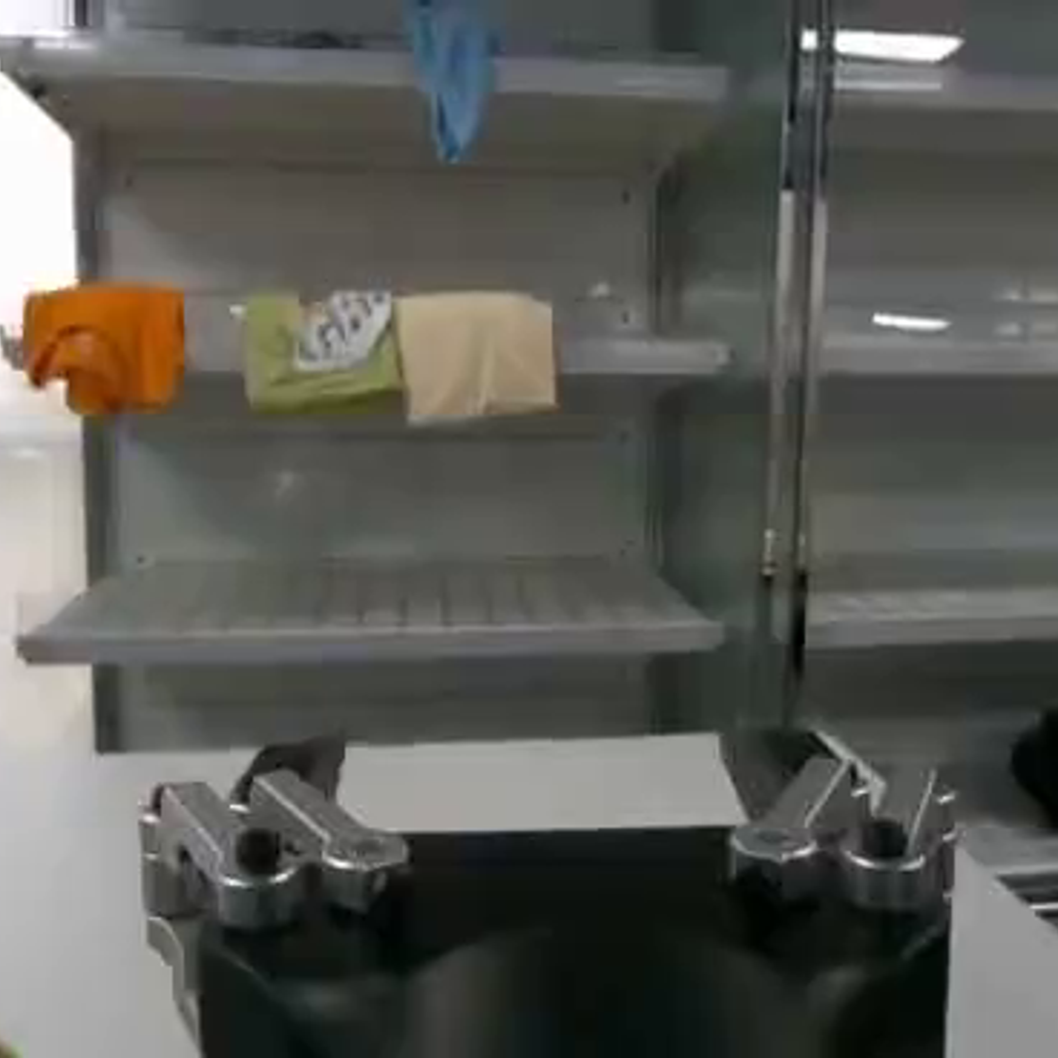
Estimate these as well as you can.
Edge to edge, the fabric seen at (99, 329) spans 19.0 cm.
Relative to the camera, the fabric seen at (99, 329) sits at a depth of 113.0 cm.
